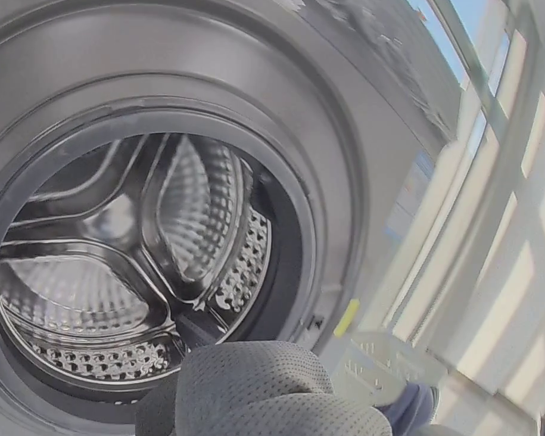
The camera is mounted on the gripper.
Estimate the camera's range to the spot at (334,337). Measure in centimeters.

Roughly 38.8 cm from the viewpoint.

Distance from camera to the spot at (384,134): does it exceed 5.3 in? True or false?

true

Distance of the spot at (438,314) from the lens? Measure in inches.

Roughly 81.6 in.

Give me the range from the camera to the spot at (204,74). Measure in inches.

Approximately 8.3 in.

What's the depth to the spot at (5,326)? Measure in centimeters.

It's about 20.8 cm away.

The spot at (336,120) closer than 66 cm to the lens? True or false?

true

